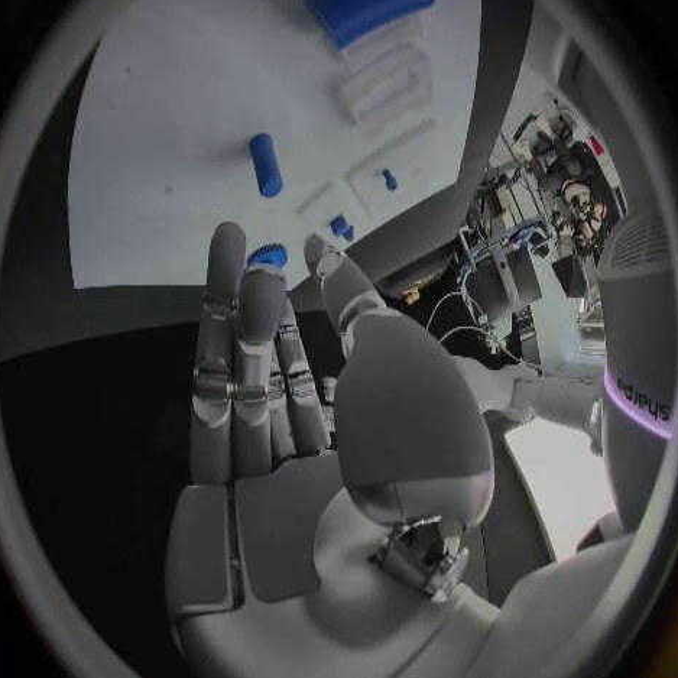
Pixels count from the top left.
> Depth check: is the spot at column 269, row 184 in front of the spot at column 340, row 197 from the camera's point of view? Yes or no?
yes
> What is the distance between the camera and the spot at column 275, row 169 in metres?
0.100 m
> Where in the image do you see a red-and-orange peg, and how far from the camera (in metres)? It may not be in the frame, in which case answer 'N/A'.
N/A
